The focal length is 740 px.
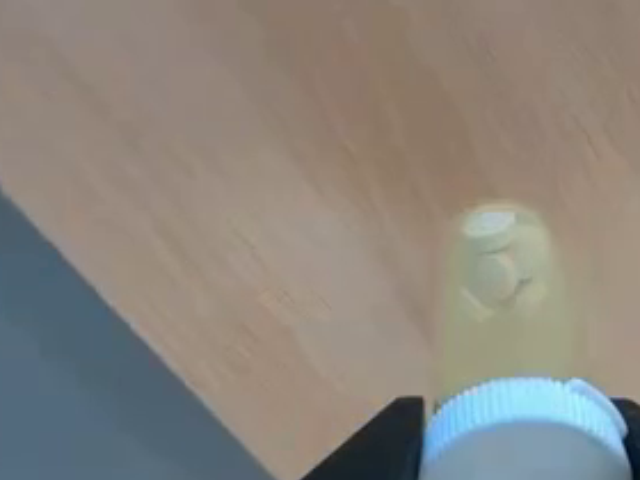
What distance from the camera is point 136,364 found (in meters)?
0.235

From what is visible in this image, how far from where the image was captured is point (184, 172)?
0.537 feet

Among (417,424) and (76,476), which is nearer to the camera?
(417,424)

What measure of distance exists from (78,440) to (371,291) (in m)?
0.133

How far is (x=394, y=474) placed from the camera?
3.07 inches

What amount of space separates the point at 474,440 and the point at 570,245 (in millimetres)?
81

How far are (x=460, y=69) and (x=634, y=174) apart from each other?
0.136 feet

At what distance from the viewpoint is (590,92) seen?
5.58 inches

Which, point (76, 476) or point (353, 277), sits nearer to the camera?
point (353, 277)

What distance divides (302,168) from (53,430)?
0.143 m

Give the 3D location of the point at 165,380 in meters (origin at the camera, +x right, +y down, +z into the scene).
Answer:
(-0.046, 0.043, 0.235)

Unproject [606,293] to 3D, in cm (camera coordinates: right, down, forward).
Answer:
(6.3, 1.2, 15.4)

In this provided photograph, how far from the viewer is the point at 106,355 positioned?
0.773ft

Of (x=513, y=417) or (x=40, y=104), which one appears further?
(x=40, y=104)

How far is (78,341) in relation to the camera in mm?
236

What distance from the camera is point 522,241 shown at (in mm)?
153

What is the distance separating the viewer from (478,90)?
14.6 cm
